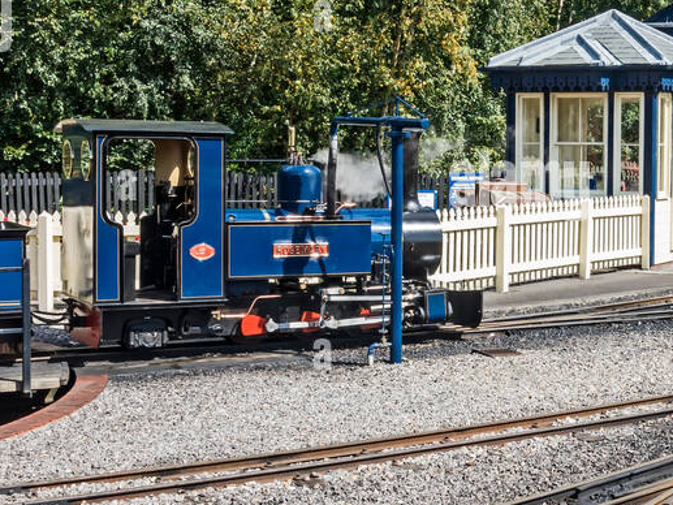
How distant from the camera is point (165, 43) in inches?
928

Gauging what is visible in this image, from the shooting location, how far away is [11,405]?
1187 cm

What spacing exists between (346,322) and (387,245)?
3.72 ft

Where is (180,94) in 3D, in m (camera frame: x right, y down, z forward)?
(-3.05, -3.15, 24.93)

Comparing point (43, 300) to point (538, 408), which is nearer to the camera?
point (538, 408)

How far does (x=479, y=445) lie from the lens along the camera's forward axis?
9733 millimetres

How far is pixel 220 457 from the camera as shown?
9.53 m

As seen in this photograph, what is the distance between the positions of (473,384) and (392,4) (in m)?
12.8

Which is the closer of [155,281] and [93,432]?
[93,432]

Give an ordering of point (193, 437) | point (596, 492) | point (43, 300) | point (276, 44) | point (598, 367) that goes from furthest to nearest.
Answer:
point (276, 44) → point (43, 300) → point (598, 367) → point (193, 437) → point (596, 492)

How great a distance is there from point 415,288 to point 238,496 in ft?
20.2

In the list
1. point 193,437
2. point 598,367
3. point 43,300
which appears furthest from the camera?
point 43,300

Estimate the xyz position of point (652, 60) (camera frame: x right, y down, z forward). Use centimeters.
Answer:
(527, -322, 1980)

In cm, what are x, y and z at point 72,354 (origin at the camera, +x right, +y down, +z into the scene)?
(-279, 110, 1362)

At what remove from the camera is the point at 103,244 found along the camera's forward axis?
494 inches

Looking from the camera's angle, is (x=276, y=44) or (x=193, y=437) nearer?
(x=193, y=437)

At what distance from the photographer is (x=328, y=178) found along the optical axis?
45.4 ft

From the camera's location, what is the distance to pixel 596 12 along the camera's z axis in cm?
3834

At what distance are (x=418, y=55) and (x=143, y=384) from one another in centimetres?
1271

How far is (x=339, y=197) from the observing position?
14261 millimetres

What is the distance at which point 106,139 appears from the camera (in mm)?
12334

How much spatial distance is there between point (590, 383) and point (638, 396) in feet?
2.35

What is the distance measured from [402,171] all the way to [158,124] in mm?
2740
